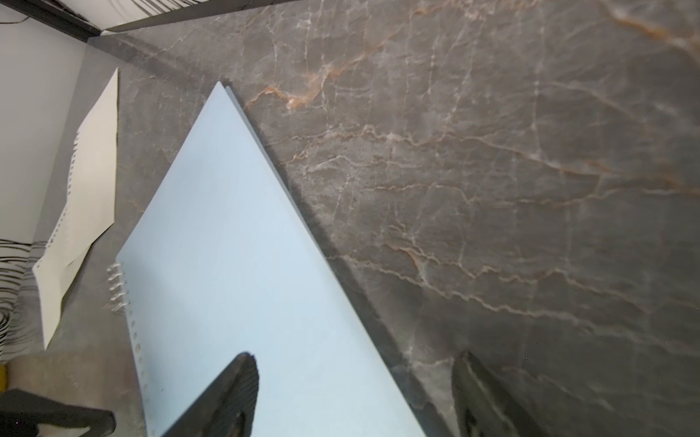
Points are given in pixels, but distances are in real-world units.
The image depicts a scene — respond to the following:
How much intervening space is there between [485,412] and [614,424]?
35mm

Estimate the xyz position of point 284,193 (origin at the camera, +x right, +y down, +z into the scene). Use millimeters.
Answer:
(-35, -13, 157)

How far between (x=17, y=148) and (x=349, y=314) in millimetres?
747

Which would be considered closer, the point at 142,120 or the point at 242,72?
the point at 242,72

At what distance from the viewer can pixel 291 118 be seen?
6.48 inches

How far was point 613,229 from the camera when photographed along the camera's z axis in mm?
80

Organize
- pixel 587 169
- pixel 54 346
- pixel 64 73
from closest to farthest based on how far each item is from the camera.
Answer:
pixel 587 169
pixel 54 346
pixel 64 73

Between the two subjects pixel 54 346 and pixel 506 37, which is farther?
pixel 54 346

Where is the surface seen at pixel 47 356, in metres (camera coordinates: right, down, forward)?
(-0.383, 0.162, 0.382)

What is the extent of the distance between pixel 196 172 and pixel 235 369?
0.570ft

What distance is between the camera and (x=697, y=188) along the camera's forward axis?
72 mm

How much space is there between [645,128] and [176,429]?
13.8 centimetres

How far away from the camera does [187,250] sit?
0.21m

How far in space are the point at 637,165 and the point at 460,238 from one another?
0.05 meters

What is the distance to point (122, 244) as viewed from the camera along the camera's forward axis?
0.29 meters

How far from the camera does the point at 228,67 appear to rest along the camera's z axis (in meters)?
0.21

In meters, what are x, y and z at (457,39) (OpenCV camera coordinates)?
(0.043, -0.067, 0.112)

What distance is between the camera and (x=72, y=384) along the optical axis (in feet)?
1.04

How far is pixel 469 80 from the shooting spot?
10.8 cm

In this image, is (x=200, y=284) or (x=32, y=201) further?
(x=32, y=201)

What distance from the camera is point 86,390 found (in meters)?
0.29

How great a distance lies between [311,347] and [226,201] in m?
0.11

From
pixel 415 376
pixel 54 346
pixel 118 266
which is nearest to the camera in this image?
pixel 415 376
